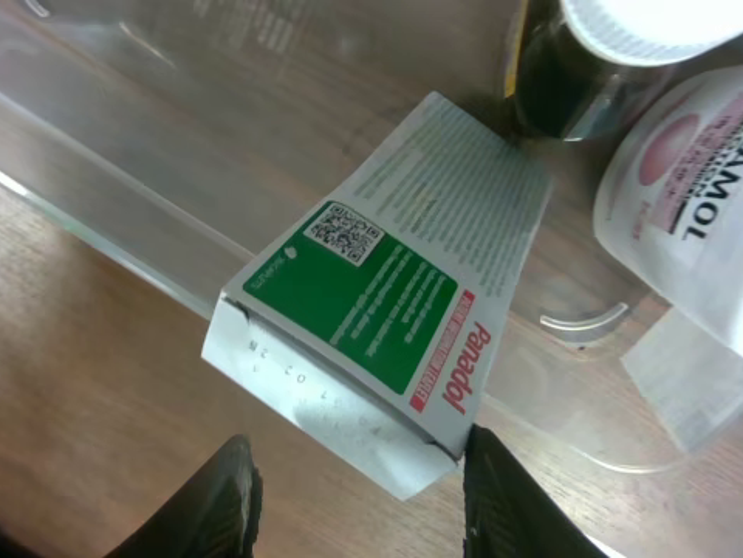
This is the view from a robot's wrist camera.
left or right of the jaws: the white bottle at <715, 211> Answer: right
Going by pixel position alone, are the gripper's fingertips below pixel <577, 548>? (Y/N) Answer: N
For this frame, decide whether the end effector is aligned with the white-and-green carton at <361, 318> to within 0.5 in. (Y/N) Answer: N
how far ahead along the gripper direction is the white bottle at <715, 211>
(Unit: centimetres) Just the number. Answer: 3.1
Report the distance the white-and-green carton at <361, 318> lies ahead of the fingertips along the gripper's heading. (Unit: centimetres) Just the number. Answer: 1.3
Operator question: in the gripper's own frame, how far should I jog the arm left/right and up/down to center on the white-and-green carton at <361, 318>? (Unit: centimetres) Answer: right by 0.5, up by 2.3
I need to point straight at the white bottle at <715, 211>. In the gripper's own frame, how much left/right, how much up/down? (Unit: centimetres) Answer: right by 8.1, up by 4.0
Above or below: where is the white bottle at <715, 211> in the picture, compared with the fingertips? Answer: above
